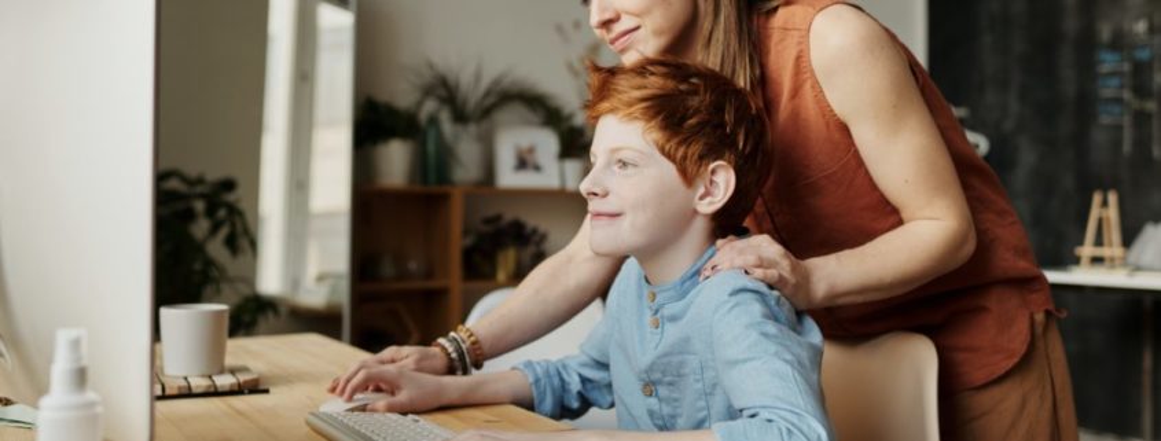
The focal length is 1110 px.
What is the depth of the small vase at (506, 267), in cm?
480.1
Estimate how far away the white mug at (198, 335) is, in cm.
142.2
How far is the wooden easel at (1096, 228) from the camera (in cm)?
391.6
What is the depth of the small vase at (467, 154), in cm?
472.7
